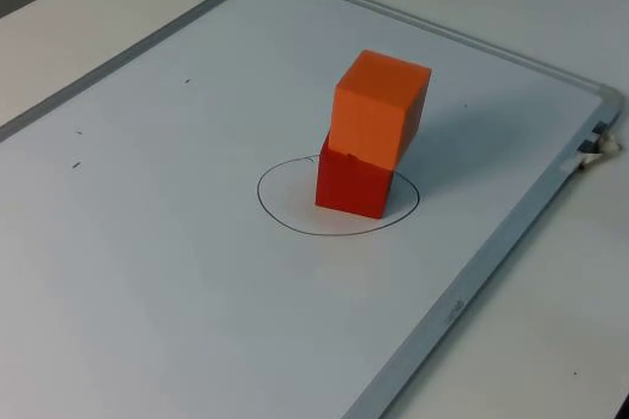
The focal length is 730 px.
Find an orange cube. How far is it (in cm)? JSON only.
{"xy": [377, 105], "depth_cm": 46.2}
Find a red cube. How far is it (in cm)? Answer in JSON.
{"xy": [353, 186], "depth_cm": 51.7}
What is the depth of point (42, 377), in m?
0.447
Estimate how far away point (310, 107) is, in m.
0.627
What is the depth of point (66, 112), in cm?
62.8
